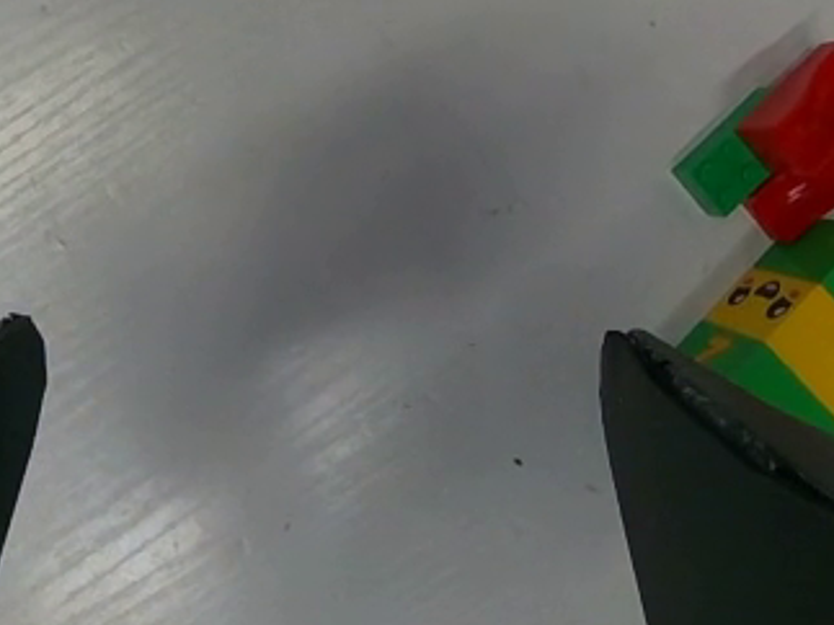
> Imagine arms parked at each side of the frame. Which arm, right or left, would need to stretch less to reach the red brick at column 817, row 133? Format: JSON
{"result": "right"}
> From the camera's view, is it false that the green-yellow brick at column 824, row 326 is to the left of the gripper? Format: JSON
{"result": "yes"}
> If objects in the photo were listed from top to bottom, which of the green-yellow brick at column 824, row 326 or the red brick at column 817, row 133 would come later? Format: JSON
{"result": "the green-yellow brick"}
